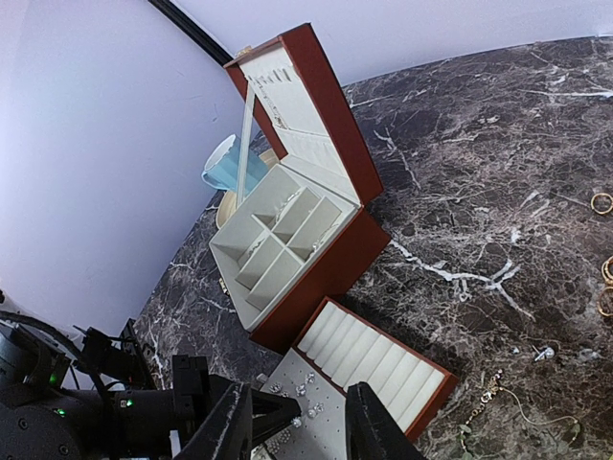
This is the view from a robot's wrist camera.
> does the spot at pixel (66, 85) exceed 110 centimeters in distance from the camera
no
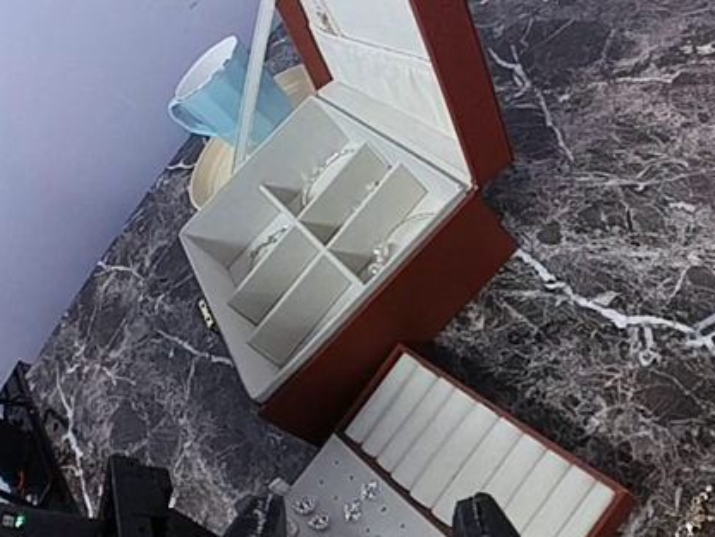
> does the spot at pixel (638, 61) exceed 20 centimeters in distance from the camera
yes
